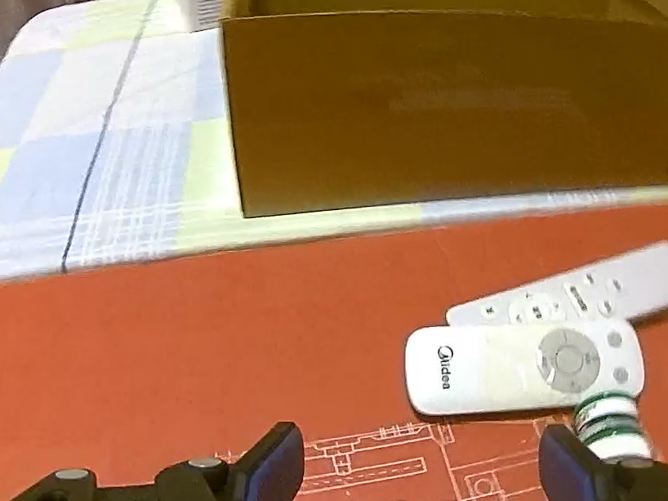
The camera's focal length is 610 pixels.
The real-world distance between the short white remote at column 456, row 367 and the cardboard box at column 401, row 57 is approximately 157 millimetres.
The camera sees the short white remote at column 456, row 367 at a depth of 274 millimetres.
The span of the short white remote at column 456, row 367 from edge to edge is 41 millimetres.
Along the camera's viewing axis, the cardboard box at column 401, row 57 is 297 millimetres out.
